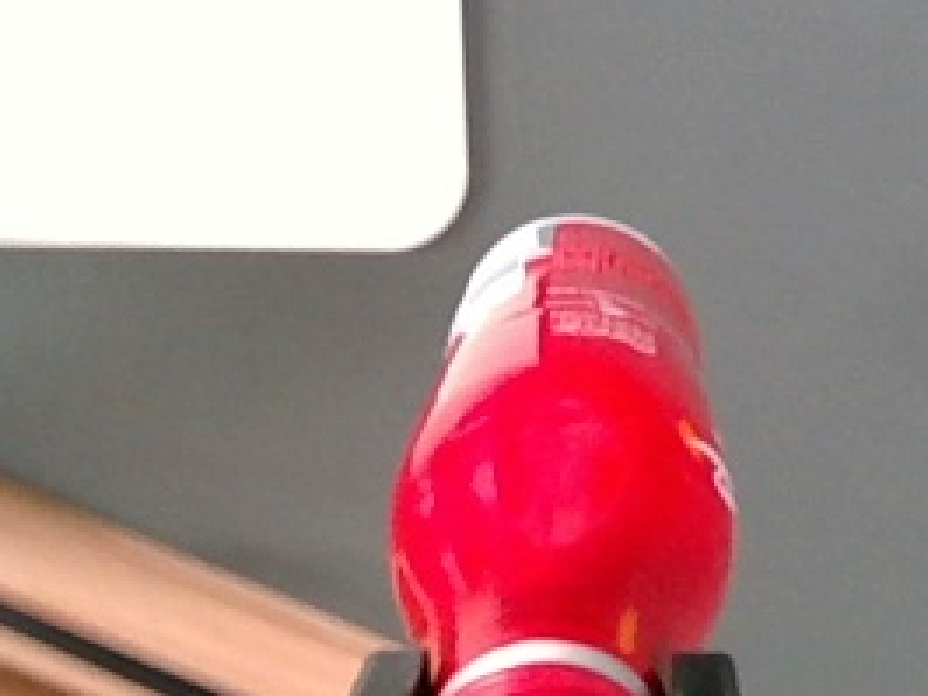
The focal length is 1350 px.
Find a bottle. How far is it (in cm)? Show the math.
Position in the image: (558, 498)
Edge pixels: (400, 603), (719, 603)
Span in the image = 719 - 400 = 319 px
Physical span ~ 4.1 cm
Distance from the camera = focal length * physical span / span in the image = 1350 * 4.1 / 319 = 17.4 cm
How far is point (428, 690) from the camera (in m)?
0.151
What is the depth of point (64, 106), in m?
0.546
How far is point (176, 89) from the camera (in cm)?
54.2
